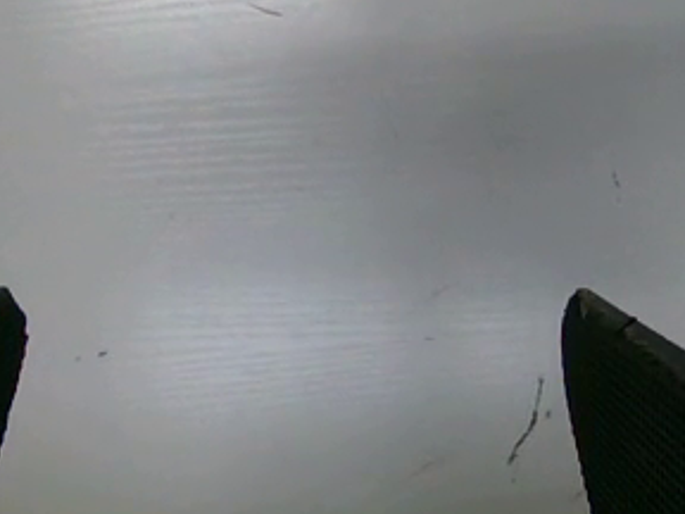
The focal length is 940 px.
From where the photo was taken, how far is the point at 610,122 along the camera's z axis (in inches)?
13.74

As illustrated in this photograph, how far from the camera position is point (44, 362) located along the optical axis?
390 mm

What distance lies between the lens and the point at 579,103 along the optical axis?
0.347 metres

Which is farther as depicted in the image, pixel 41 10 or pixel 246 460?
pixel 246 460

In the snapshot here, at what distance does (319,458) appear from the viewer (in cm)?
39.9

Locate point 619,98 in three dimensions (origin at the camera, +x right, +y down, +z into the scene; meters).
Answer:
(0.103, -0.059, 0.346)

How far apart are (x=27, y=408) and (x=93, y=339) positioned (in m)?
0.045

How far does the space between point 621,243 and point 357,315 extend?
0.107m

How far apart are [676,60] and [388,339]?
0.502ft

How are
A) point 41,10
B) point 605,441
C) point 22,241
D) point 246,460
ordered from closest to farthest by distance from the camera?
point 605,441 < point 41,10 < point 22,241 < point 246,460

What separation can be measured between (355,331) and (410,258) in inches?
1.50

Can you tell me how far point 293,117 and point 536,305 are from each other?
4.76 inches

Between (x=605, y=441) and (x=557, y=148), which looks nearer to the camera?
(x=605, y=441)

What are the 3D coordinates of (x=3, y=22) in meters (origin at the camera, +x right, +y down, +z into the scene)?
(-0.129, -0.089, 0.347)

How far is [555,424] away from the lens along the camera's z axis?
1.278 feet

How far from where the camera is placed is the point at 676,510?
0.330ft

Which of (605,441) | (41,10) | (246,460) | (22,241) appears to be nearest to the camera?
(605,441)

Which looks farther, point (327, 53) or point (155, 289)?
point (155, 289)

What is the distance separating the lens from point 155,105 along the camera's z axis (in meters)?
0.354

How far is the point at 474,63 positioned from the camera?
1.130 ft

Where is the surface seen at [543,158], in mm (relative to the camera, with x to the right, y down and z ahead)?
(76, -38, 354)

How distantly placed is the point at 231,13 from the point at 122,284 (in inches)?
4.64

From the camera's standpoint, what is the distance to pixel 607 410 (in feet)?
0.407
